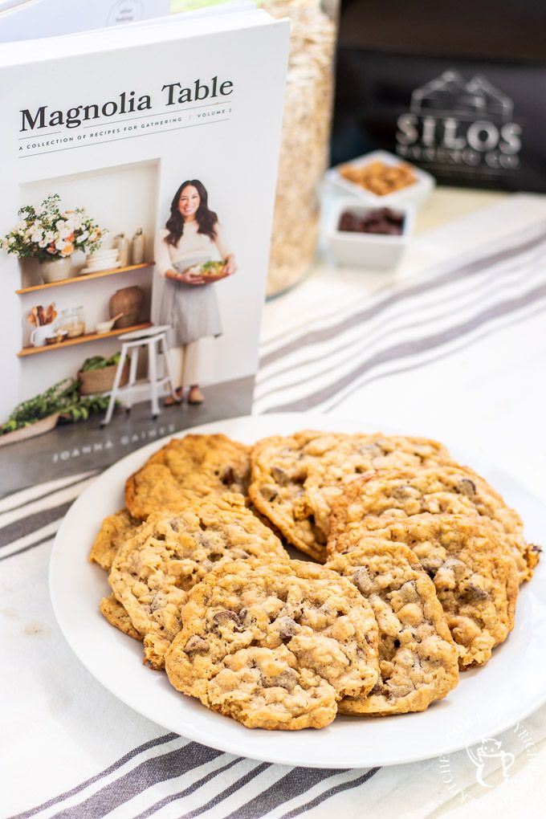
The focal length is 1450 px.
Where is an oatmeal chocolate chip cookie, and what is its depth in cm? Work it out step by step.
Location: (275, 644)
Endpoints: (172, 644), (376, 644)
Size in pixels = 376 - 172 = 204 px
True size ≈ 9.7 cm
Distance from the camera = focal length · true size / size in pixels = 1450 · 9.7 / 204 = 68.9 cm
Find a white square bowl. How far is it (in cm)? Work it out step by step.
Location: (388, 199)
Endpoints: (326, 174), (433, 189)
Size in pixels = √((433 - 326)² + (189 - 174)²) = 108 px
True size ≈ 8.4 cm
Distance from the camera = focal length · true size / size in pixels = 1450 · 8.4 / 108 = 112.8 cm
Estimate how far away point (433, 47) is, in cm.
110.4
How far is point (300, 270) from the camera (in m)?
1.053
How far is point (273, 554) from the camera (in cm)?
72.6
